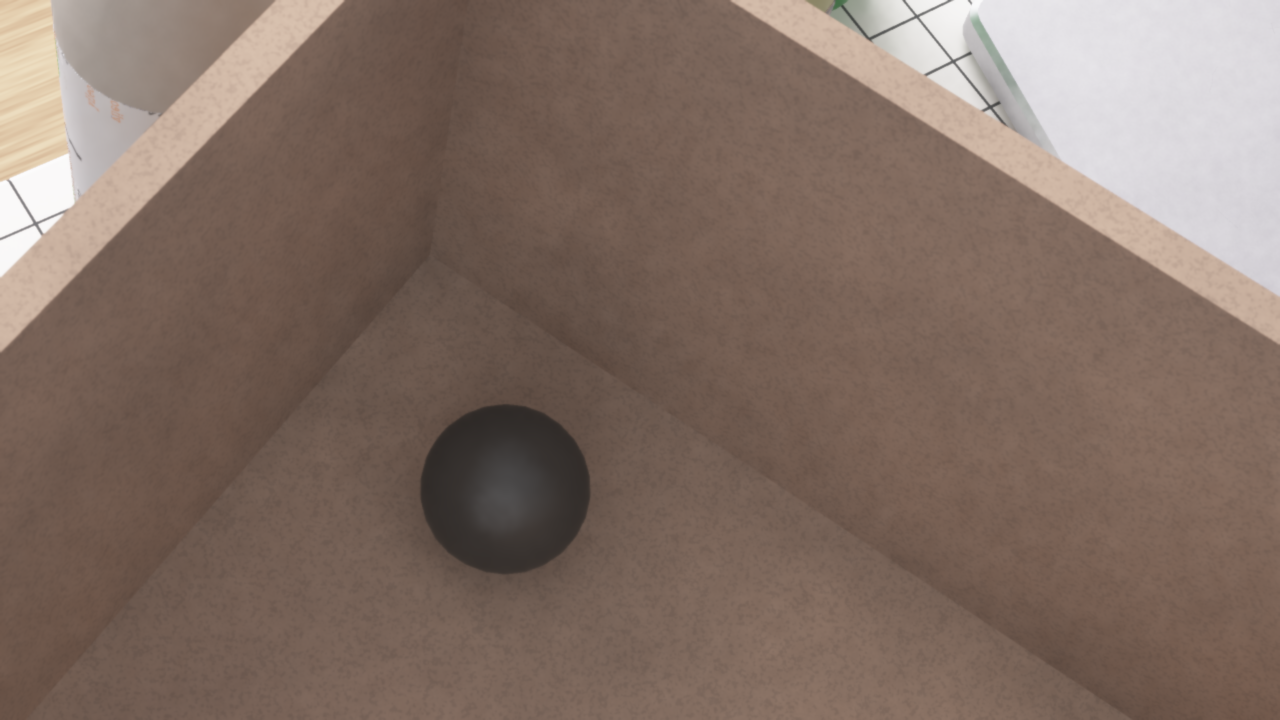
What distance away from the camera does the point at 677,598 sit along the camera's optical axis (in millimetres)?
573

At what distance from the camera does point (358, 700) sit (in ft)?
1.791

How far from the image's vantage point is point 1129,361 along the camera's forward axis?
468 mm

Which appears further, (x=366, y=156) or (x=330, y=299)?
(x=330, y=299)

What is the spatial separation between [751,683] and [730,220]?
126mm

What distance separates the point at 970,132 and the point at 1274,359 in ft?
0.249

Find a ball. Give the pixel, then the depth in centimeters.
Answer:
(505,489), 53.5 centimeters

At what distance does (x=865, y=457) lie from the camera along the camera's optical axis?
55.7 cm

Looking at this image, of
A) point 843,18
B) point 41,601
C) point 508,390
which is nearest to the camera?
point 41,601

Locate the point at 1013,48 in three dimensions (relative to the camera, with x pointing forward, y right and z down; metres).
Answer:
(0.666, 0.113, -0.094)

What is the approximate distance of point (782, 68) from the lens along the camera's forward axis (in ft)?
1.516

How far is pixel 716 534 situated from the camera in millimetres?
583

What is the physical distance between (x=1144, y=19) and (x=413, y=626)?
0.300 metres

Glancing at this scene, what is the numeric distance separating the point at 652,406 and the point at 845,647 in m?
0.083

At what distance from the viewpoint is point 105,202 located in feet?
1.343

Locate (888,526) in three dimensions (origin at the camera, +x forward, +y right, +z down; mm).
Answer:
(576, 65, 43)

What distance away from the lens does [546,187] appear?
54.9cm

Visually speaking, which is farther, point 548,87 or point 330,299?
point 330,299
